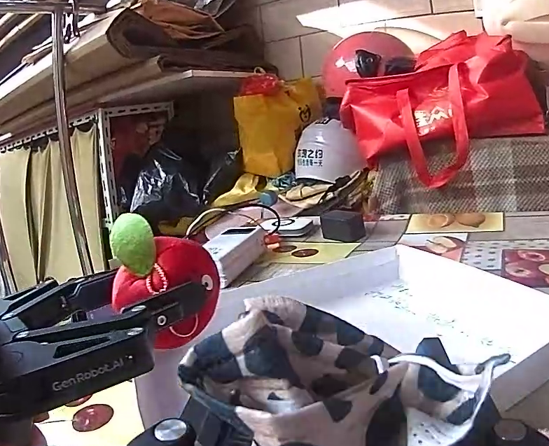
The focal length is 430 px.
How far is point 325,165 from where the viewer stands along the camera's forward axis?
3.384 feet

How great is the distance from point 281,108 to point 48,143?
2.752ft

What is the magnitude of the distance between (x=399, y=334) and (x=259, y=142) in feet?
2.694

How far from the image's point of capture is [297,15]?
123.8 cm

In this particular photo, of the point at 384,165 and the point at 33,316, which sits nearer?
the point at 33,316

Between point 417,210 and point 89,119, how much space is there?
0.950 meters

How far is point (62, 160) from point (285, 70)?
72.4 centimetres

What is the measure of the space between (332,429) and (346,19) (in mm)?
1277

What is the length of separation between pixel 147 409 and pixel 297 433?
0.700ft

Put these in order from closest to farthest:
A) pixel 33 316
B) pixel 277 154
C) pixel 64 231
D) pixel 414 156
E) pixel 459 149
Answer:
pixel 33 316 → pixel 459 149 → pixel 414 156 → pixel 277 154 → pixel 64 231

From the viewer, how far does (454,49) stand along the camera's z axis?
0.788 meters

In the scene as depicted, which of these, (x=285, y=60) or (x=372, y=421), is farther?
(x=285, y=60)

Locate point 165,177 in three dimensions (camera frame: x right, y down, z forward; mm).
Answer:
(-307, -127, 1181)

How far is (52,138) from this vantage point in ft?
4.324

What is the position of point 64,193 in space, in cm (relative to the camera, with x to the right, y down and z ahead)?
(-71.0, -10.1, 132.6)

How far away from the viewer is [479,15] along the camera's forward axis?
0.962m

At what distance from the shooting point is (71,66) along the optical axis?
950 mm

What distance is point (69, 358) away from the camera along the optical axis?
0.154 m

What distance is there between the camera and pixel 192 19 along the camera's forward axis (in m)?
1.095

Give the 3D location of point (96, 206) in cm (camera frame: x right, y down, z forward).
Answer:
(-52.8, -5.0, 120.0)

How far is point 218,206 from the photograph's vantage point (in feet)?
3.791

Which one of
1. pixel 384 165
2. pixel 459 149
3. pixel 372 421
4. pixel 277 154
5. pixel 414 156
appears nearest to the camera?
pixel 372 421

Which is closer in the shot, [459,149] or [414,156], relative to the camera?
[459,149]
